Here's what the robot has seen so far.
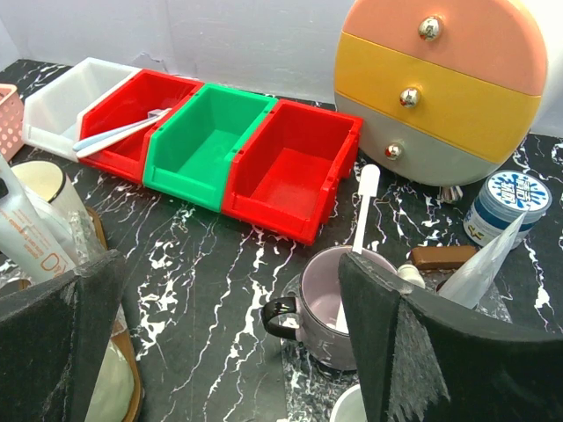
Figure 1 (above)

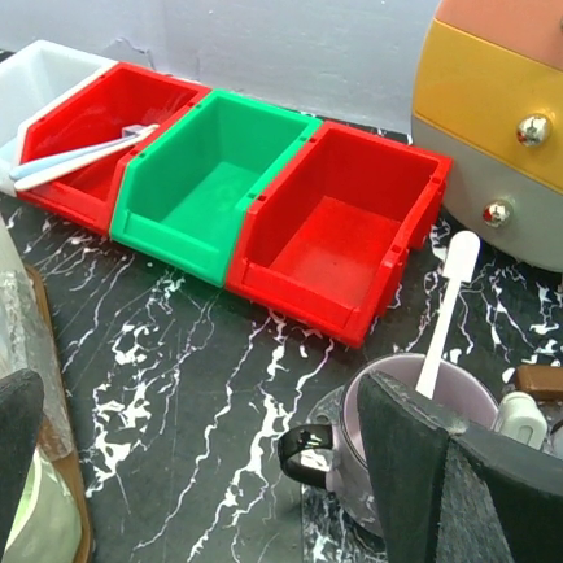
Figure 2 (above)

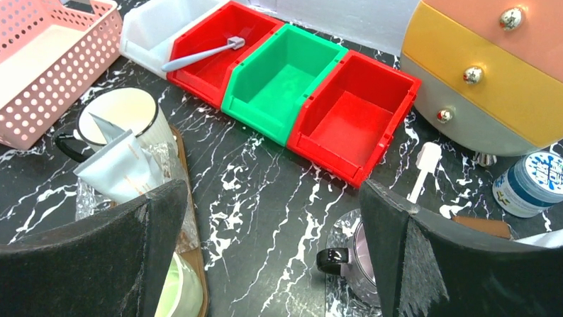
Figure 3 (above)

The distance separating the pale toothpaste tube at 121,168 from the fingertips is 6.3 in.
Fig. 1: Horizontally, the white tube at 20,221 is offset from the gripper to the left.
